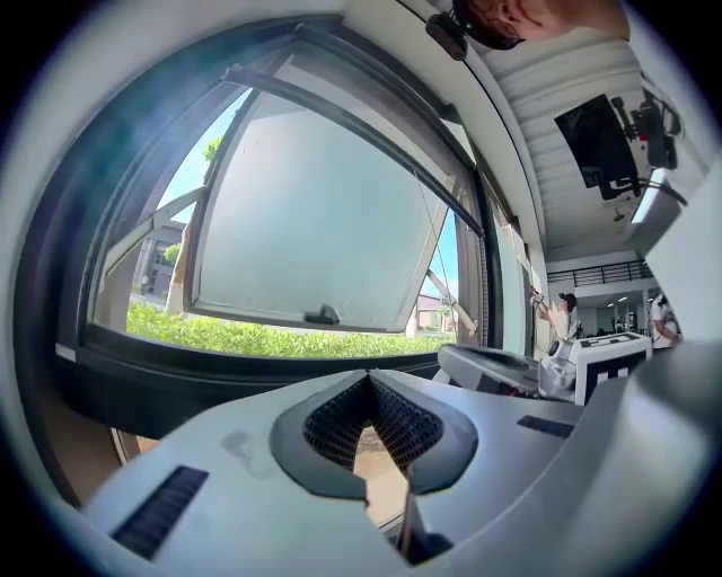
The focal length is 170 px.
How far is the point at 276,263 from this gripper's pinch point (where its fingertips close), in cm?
43.5

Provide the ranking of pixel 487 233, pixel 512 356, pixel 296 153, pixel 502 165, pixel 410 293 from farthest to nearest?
pixel 502 165 > pixel 410 293 > pixel 487 233 > pixel 296 153 > pixel 512 356

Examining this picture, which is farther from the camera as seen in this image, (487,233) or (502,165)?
(502,165)

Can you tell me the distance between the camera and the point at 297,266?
47.7 cm

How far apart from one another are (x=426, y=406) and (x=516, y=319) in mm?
1904

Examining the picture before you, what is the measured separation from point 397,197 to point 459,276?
0.373m

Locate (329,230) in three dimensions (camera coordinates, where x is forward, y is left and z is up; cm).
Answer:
(49.4, 9.7, 17.4)

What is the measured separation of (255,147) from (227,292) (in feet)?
1.305

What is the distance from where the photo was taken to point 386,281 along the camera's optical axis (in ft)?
2.123

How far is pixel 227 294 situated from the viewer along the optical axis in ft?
1.307

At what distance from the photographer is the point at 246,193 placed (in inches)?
13.98

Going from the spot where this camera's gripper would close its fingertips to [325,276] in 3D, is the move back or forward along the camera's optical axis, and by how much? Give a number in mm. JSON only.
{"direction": "forward", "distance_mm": 417}

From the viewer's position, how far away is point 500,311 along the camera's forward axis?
46.7 cm

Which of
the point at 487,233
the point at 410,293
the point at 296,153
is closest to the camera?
the point at 296,153

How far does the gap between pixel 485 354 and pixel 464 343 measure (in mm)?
441

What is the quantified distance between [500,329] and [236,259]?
2.656ft

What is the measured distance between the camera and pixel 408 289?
714 millimetres

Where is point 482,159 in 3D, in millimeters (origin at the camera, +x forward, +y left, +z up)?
(1080, -1035, 1113)

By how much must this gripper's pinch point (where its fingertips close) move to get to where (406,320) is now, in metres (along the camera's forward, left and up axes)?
(0.630, -0.191, -0.093)

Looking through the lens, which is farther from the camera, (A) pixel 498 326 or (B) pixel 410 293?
(B) pixel 410 293

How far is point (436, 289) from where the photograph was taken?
66.7 centimetres

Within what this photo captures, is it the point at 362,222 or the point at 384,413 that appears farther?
the point at 362,222

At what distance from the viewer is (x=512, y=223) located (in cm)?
165.4

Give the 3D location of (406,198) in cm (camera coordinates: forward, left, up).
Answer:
(58.9, -16.8, 33.7)

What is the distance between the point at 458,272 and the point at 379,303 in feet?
1.078

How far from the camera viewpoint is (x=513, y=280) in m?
1.293

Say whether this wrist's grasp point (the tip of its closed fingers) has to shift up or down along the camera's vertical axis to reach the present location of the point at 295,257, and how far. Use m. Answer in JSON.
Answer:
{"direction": "up", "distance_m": 0.141}
